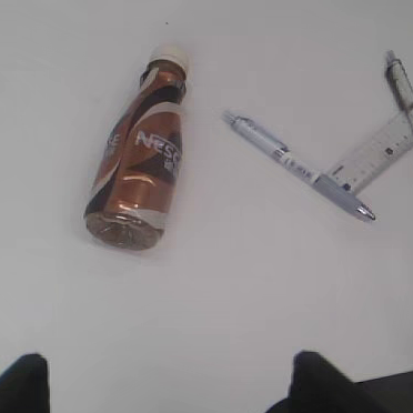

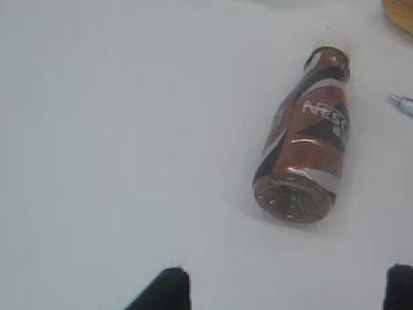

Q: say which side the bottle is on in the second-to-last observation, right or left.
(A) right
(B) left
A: (B) left
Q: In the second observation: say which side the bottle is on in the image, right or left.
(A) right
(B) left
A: (A) right
